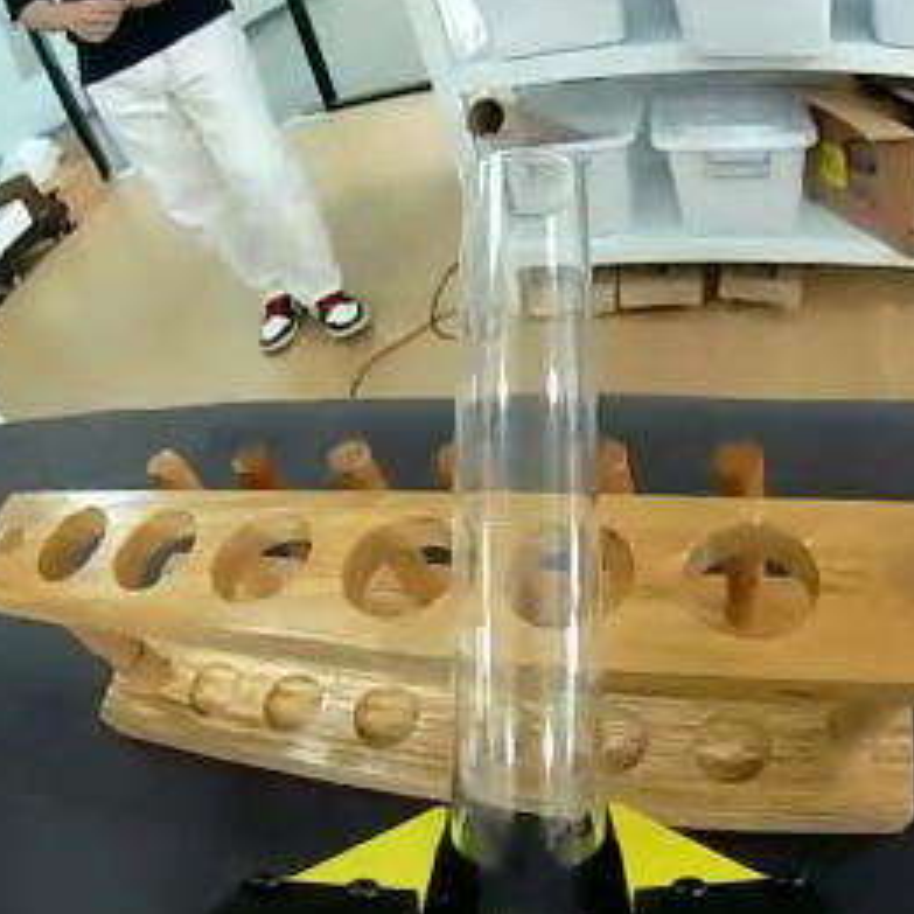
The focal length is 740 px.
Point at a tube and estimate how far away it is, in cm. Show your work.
Location: (530, 537)
Edges: (456, 751), (600, 750)
Apparent size = sqrt((600 - 456)^2 + (751 - 750)^2) = 144 px
True size: about 1.9 cm
Depth = focal length * true size / apparent size = 740 * 1.9 / 144 = 9.8 cm
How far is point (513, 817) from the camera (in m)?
0.091
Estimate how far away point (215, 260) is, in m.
2.188
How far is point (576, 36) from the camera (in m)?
1.070
